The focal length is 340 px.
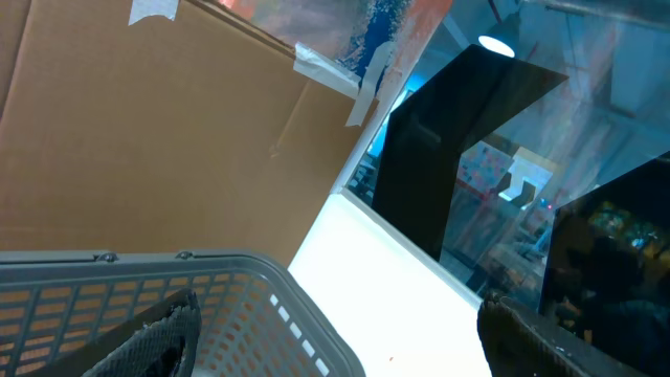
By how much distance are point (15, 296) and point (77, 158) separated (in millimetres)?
180

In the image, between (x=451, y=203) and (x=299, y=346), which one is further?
(x=451, y=203)

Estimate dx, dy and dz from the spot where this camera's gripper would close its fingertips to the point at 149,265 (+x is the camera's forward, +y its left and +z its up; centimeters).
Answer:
(35.2, 24.8, -6.7)

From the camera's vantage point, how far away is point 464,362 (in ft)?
2.040

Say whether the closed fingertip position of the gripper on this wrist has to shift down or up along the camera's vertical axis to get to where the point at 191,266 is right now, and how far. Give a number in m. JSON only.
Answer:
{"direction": "down", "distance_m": 0.079}

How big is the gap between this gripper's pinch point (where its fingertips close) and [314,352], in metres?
0.457

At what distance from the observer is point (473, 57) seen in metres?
0.726

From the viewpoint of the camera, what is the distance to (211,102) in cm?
52.8

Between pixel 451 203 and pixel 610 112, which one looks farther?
pixel 451 203

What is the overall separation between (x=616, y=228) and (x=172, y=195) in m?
0.727

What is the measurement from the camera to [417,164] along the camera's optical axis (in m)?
0.769

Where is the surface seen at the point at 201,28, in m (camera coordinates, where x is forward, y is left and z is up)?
(0.462, 0.186, 0.220)

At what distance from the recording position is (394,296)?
72.5 centimetres

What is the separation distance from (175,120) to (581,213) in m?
0.674

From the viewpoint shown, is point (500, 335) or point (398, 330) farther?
point (398, 330)

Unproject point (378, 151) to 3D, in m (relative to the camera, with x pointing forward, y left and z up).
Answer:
(0.838, -0.100, 0.093)

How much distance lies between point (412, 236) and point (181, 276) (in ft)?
1.541

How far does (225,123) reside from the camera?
0.562 m

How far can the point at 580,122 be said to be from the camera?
1.933 ft

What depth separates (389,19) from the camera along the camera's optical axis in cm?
67.9

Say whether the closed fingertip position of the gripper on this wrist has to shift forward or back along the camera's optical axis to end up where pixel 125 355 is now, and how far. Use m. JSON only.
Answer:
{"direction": "back", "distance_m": 0.030}

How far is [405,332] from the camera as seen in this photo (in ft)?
2.287

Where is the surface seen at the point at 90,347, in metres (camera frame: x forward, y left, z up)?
(0.064, 0.047, -0.030)

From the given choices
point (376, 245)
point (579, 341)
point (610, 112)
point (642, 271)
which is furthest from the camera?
point (376, 245)

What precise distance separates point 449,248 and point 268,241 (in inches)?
15.90

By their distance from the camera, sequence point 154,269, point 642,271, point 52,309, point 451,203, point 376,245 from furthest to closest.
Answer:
point 376,245 → point 451,203 → point 642,271 → point 154,269 → point 52,309

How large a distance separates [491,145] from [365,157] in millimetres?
296
